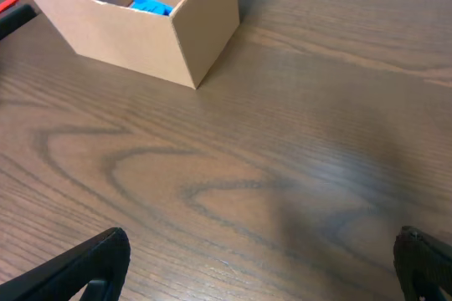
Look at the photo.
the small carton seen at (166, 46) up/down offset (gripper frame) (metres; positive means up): 0.05
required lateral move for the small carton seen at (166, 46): left
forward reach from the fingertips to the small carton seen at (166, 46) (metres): 0.23
